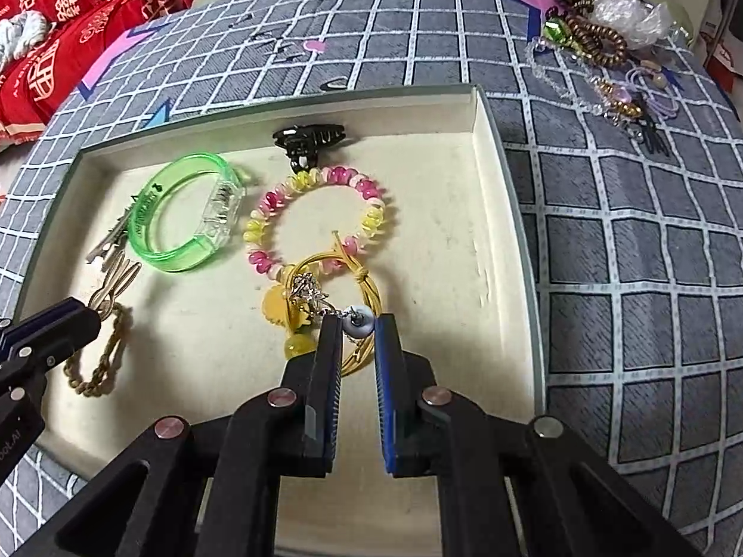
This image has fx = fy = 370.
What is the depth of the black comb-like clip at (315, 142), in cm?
21.5
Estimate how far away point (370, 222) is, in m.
0.174
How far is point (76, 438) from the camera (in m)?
0.146
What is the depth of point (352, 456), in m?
0.131
